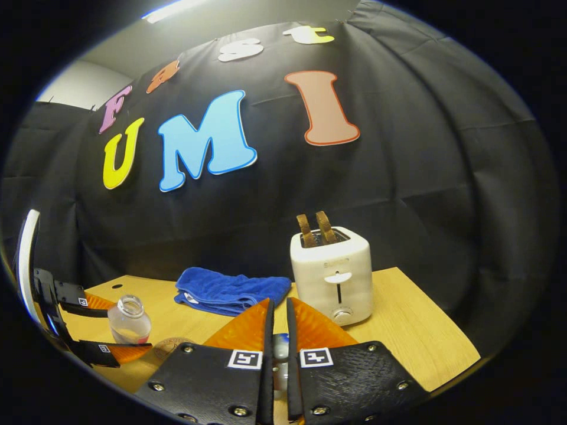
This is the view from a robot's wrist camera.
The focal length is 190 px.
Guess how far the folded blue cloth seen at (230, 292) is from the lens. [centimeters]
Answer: The camera is 40.9 cm from the folded blue cloth seen at (230, 292).
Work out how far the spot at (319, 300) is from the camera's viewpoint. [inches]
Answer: About 9.5 in from the camera.
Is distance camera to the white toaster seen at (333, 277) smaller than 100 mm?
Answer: nope
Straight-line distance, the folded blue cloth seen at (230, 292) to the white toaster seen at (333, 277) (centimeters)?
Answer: Best guess: 29.2 cm.
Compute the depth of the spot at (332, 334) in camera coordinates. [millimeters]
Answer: 73 mm from the camera.
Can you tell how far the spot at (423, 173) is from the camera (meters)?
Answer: Maybe 0.393 m.
